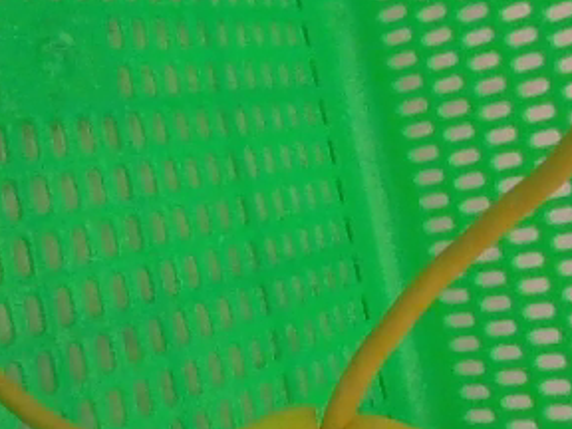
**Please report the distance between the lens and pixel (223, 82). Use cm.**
Pixel (223, 82) sits about 20.4 centimeters away.

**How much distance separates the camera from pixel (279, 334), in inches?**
Roughly 8.0 inches.

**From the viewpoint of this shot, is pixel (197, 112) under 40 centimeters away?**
Yes.

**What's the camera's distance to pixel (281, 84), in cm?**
It's 21.7 centimeters away.

